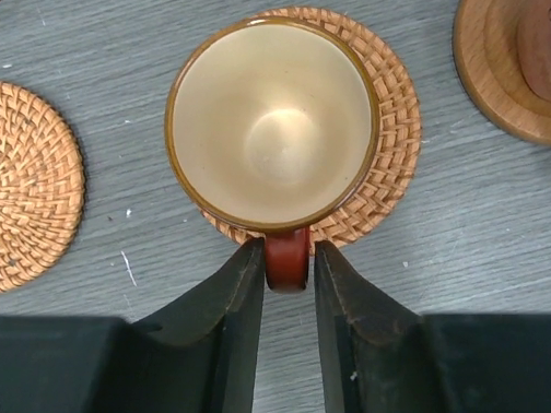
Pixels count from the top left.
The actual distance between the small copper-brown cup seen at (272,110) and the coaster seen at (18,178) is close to 5.1 inches.
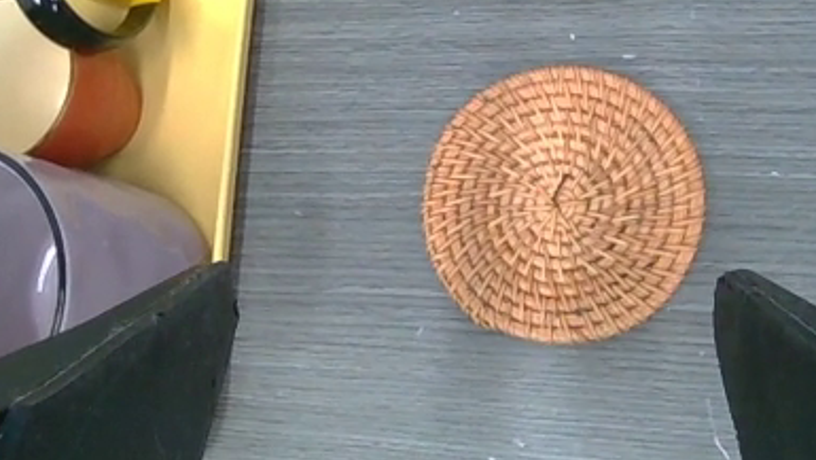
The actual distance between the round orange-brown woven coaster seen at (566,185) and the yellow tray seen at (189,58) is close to 6.4 inches.
